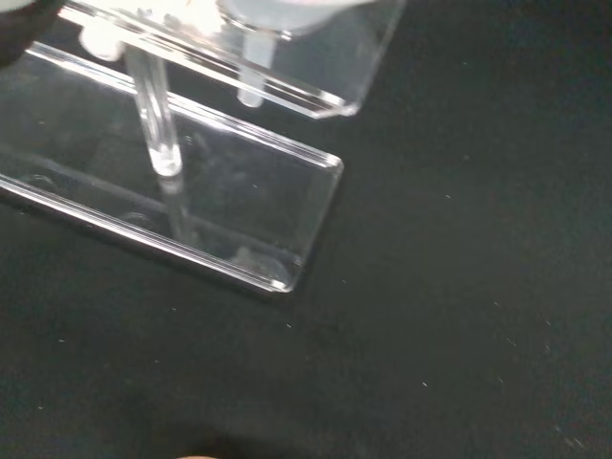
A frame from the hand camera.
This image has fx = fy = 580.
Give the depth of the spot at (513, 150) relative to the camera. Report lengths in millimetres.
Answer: 394 mm
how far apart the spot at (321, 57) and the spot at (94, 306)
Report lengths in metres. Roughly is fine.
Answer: 0.21 m
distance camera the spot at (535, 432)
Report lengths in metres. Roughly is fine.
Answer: 0.32 m
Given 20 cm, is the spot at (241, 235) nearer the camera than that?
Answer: no
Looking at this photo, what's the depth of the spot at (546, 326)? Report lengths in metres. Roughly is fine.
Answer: 0.35 m
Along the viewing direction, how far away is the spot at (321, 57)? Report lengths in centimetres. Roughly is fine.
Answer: 19 cm
